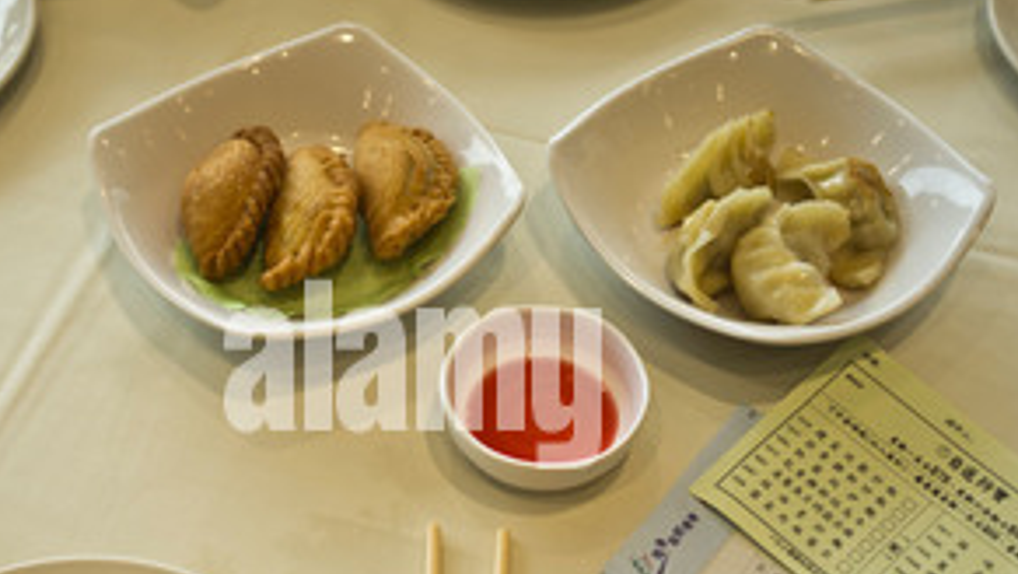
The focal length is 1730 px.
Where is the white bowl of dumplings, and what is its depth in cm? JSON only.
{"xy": [767, 194], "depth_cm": 65.3}
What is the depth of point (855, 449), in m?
0.627
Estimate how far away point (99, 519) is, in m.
0.606
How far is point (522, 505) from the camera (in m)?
0.612
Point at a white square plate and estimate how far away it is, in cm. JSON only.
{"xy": [809, 120], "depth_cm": 71.2}
